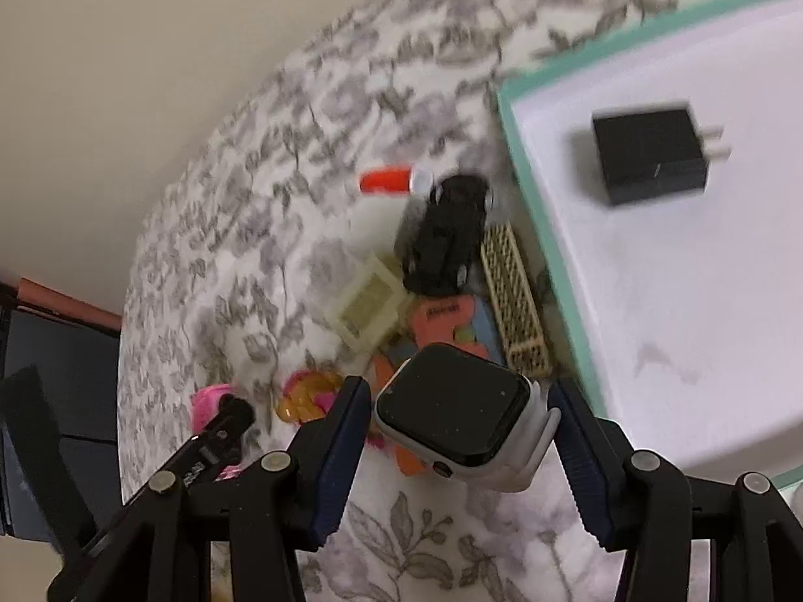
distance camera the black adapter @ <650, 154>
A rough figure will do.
About 16 cm

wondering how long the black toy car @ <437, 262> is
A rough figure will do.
About 7 cm

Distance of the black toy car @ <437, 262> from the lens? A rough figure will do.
About 20 cm

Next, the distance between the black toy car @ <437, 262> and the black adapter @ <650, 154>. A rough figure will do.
About 12 cm

